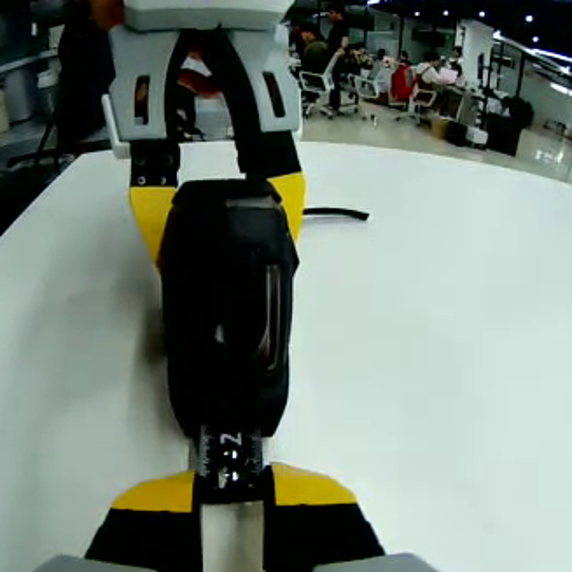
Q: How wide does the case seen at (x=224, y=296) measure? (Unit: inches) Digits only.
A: 1.7
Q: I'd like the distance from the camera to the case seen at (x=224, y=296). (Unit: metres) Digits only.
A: 0.113
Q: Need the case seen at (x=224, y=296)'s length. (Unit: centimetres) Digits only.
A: 9.1
